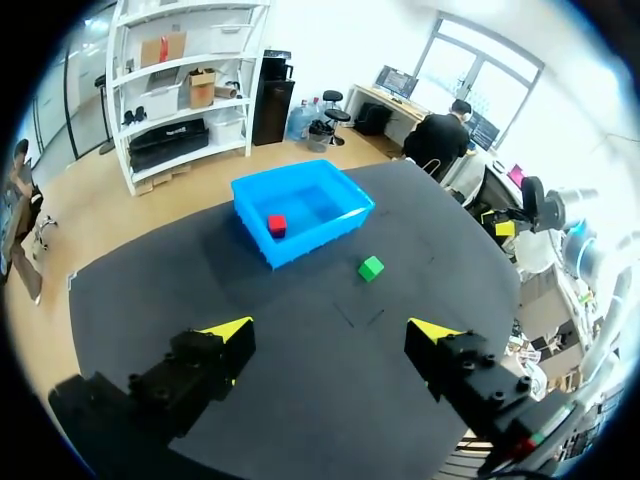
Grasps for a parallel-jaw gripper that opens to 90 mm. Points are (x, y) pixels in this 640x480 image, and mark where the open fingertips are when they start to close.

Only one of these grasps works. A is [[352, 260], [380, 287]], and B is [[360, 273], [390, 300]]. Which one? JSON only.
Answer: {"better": "A", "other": "finger_hits_object"}

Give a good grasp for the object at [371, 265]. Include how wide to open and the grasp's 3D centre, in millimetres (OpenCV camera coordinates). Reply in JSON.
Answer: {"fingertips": [[357, 264], [378, 280]], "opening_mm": 50, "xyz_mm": [70, 51, 377]}

